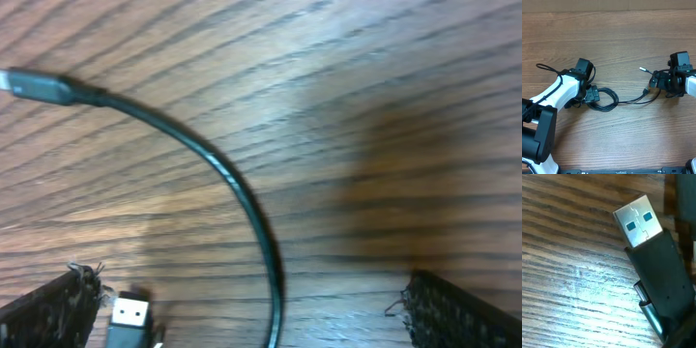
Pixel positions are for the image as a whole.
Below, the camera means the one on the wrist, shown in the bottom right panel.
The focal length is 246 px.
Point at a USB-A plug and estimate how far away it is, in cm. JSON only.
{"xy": [639, 223], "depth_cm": 7.6}
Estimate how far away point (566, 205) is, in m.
0.079
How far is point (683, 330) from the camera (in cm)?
8.1
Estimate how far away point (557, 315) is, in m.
0.096
